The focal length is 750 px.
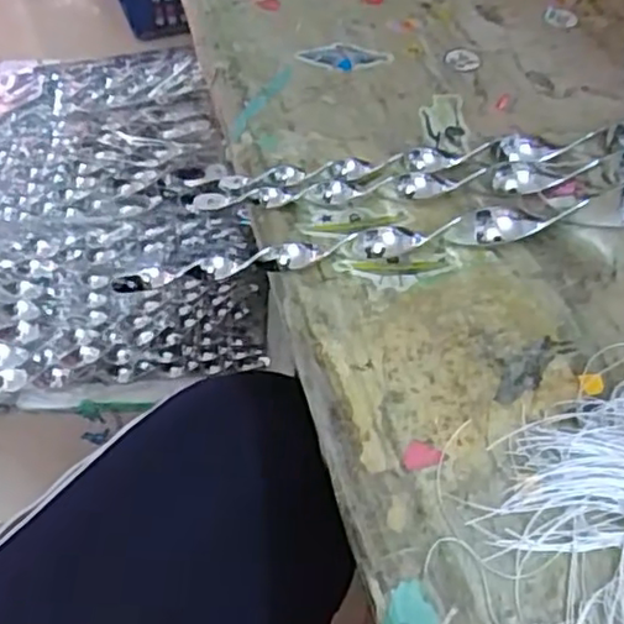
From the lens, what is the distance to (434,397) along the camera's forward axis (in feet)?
1.141

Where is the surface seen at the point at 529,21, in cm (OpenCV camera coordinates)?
(16.5, -22.0, 55.2)

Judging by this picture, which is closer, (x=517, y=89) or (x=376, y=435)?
(x=376, y=435)

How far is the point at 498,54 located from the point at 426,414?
1.001 ft

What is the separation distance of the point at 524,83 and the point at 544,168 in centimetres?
10.5

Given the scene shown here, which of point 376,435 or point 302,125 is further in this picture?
point 302,125

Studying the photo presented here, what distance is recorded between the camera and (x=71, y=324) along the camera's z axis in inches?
30.61

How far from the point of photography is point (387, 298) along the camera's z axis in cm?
38.5

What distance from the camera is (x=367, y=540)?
1.014ft

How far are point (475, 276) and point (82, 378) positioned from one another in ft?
1.657

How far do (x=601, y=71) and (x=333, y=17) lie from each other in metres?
0.199

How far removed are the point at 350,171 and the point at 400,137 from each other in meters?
0.053

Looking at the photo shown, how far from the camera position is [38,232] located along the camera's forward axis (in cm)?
81.0

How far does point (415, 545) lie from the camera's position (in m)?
0.304

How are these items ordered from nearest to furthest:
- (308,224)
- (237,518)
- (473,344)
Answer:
(473,344) < (308,224) < (237,518)

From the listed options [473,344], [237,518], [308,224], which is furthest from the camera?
[237,518]

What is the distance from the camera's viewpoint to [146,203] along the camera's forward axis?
2.781 ft

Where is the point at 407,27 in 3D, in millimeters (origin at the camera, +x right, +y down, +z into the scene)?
(71, -212, 548)

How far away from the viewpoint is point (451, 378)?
354 mm

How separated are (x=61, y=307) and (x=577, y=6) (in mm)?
561

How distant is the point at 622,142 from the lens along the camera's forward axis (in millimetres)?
426

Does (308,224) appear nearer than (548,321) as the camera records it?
No

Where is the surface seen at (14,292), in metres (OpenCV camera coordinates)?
(-0.302, -0.020, 0.774)
